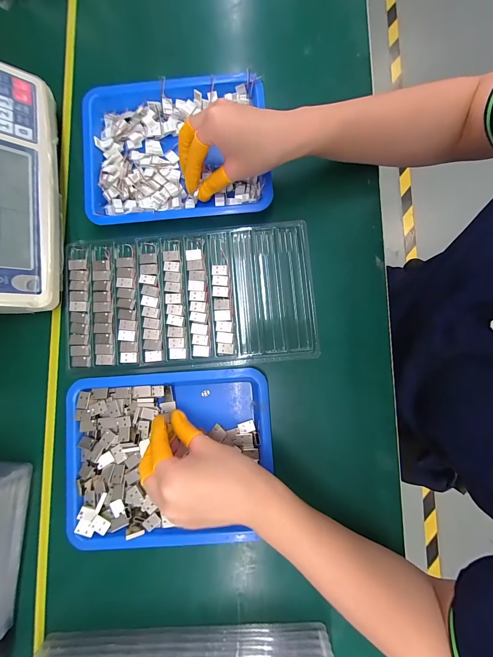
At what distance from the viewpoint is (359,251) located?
33.9cm

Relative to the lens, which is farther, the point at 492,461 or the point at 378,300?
the point at 378,300

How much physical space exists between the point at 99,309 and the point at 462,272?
376 mm

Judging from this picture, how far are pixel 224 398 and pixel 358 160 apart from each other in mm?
312

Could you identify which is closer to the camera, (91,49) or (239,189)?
(239,189)

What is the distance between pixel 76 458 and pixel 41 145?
354 mm

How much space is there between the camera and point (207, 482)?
8.67 inches

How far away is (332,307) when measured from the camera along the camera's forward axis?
13.38 inches

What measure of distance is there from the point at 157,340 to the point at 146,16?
48.4cm

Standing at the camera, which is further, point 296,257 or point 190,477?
point 296,257

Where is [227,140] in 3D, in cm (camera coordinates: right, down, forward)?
(-1.8, -18.2, 26.9)

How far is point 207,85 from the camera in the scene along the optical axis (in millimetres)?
336

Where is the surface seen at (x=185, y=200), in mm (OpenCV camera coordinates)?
(-75, -156, 340)

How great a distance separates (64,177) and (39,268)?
0.420 ft

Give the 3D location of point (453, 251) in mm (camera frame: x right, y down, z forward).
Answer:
(207, -77, 279)

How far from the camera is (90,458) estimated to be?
294mm

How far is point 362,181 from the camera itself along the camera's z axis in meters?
0.345

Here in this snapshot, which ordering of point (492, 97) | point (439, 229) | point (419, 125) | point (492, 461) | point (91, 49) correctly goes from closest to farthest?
point (492, 461) < point (492, 97) < point (419, 125) < point (91, 49) < point (439, 229)

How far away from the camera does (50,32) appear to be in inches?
16.62

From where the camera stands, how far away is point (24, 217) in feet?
1.009

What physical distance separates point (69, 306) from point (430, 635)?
46.2 cm

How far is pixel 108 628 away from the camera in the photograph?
29.8cm

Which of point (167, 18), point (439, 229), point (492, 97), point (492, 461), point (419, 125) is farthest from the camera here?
point (439, 229)
